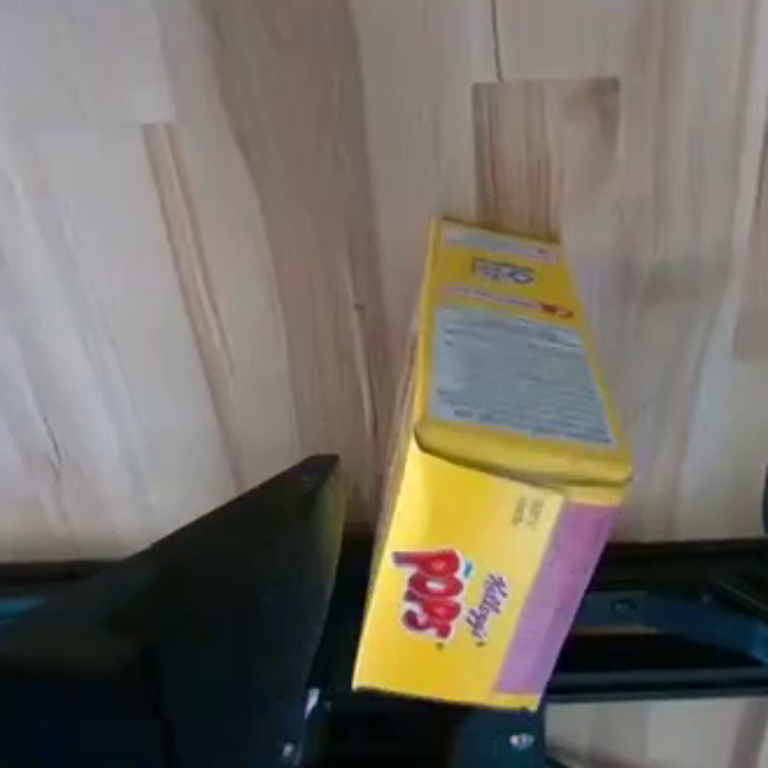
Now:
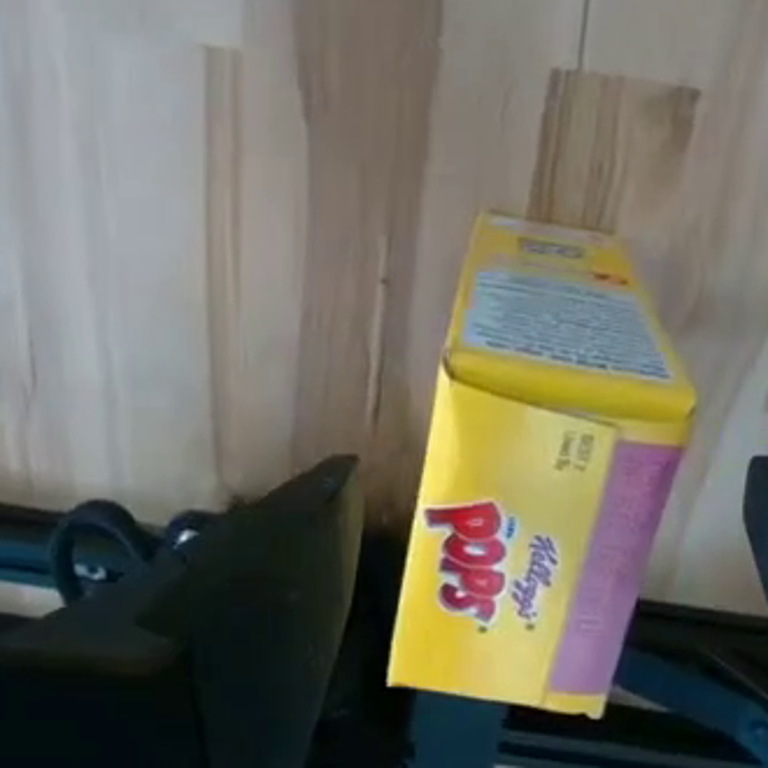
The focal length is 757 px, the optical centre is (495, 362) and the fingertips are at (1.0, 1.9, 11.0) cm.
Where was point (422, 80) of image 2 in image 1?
[352, 115]
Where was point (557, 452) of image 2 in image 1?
[512, 511]
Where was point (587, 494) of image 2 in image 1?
[536, 544]
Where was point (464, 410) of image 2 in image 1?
[432, 477]
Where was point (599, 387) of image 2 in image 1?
[550, 456]
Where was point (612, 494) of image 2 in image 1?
[557, 545]
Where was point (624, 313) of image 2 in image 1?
[573, 359]
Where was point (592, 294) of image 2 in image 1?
[543, 335]
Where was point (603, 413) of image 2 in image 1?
[553, 479]
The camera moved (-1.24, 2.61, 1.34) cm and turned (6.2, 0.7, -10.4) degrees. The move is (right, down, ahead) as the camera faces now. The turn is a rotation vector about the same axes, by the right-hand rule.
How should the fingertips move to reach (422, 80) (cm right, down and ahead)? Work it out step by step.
Match in image 1: (352, 115)
Lens distortion: small
Corrected for the turn = (352, 115) rotated by (-6.2, -0.7, 10.4) degrees = (385, 180)
Disparity in y = 180 - 80 = 100 px
Pixels from centre = 180 - 362 = -182 px
Depth = (focal length * move down - pixels from centre * move ahead) / disparity = (757 * 2.61 - (-182) * 1.34) / 100 = (1975.77 - (-243.88)) / 100 = 2219.65 / 100 = 22.2 cm
Right of the camera = (x - centre x) * depth / focal length = (422 - 495) * 22.2 / 757 = -2.1 cm
Down from the camera = (y - centre y) * depth / focal length = (80 - 362) * 22.2 / 757 = -8.3 cm
From the fingertips = (right, down, depth) - fingertips = (-2.1, -8.3, 22.2) - (1.0, 1.9, 11.0) = (-3.1, -10.2, 11.2) cm
Between the fingers? no
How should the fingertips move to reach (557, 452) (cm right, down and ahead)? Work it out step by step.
Match in image 1: (512, 511)
Lens distortion: small
Corrected for the turn = (512, 511) rotated by (-6.2, -0.7, 10.4) degrees = (468, 598)
Disparity in y = 598 - 452 = 146 px
Pixels from centre = 598 - 362 = 236 px
Depth = (focal length * move down - pixels from centre * move ahead) / disparity = (757 * 2.61 - 236 * 1.34) / 146 = (1975.77 - 316.24) / 146 = 1659.53 / 146 = 11.4 cm
Right of the camera = (x - centre x) * depth / focal length = (557 - 495) * 11.4 / 757 = 0.9 cm
Down from the camera = (y - centre y) * depth / focal length = (452 - 362) * 11.4 / 757 = 1.4 cm
From the fingertips = (right, down, depth) - fingertips = (0.9, 1.4, 11.4) - (1.0, 1.9, 11.0) = (-0.1, -0.5, 0.4) cm
Between the fingers? maybe
